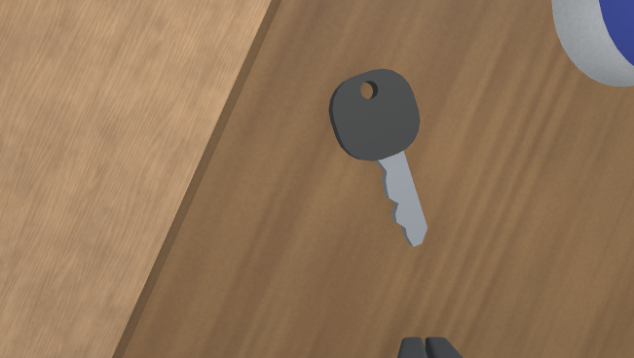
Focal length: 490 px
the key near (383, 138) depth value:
4 inches
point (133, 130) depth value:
29 inches
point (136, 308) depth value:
4 inches
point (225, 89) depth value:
30 inches
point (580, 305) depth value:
5 inches
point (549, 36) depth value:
5 inches
